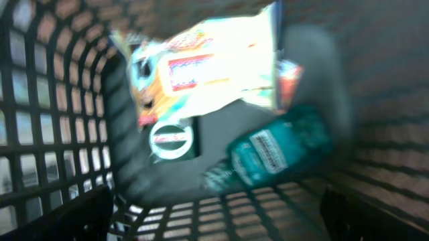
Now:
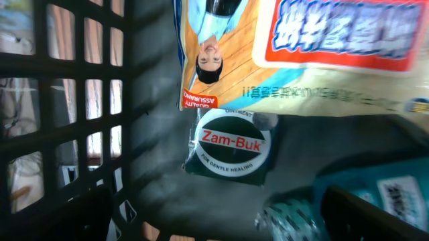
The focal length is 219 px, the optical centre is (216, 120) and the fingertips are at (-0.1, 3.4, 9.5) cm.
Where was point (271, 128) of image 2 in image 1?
[188, 125]
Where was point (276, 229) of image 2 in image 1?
[208, 180]
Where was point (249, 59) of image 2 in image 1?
[163, 94]
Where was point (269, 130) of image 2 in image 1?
[188, 126]
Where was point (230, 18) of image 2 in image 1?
[150, 77]
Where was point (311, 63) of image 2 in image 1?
[193, 88]
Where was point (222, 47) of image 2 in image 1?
[150, 90]
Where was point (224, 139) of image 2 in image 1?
[166, 138]
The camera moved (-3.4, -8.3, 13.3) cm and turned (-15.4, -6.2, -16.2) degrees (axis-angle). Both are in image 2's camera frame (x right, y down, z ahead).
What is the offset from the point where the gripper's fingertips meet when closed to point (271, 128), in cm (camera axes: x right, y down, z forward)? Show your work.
In image 1: (188, 125)
Lens distortion: small
Without the rotation = (188, 125) rotated by (15.4, 6.2, 16.2) degrees = (219, 61)
Disparity in y = 61 - 128 = -67 px
Pixels from centre = 61 - 120 = -59 px
Depth = (focal length * move down - pixels from centre * move ahead) / disparity = (219 * (-8.3) - (-59) * 13.3) / (-67) = (-1817.7 - (-784.7)) / (-67) = -1033 / (-67) = 15.4 cm
Right of the camera = (x - centre x) * depth / focal length = (271 - 216) * 15.4 / 219 = 3.9 cm
Down from the camera = (y - centre y) * depth / focal length = (128 - 120) * 15.4 / 219 = 0.6 cm
Offset = (right, down, depth) - fingertips = (3.9, 0.6, 15.4) - (-0.1, 3.4, 9.5) = (4.0, -2.8, 5.9) cm
Between the fingers? no
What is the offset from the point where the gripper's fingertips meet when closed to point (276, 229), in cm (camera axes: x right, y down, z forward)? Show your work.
In image 1: (208, 180)
Lens distortion: small
Without the rotation = (208, 180) rotated by (15.4, 6.2, 16.2) degrees = (224, 119)
Disparity in y = 119 - 229 = -110 px
Pixels from centre = 119 - 120 = -1 px
Depth = (focal length * move down - pixels from centre * move ahead) / disparity = (219 * (-8.3) - (-1) * 13.3) / (-110) = (-1817.7 - (-13.3)) / (-110) = -1804.4 / (-110) = 16.4 cm
Right of the camera = (x - centre x) * depth / focal length = (276 - 216) * 16.4 / 219 = 4.5 cm
Down from the camera = (y - centre y) * depth / focal length = (229 - 120) * 16.4 / 219 = 8.2 cm
Offset = (right, down, depth) - fingertips = (4.5, 8.2, 16.4) - (-0.1, 3.4, 9.5) = (4.6, 4.8, 6.9) cm
Between the fingers? no
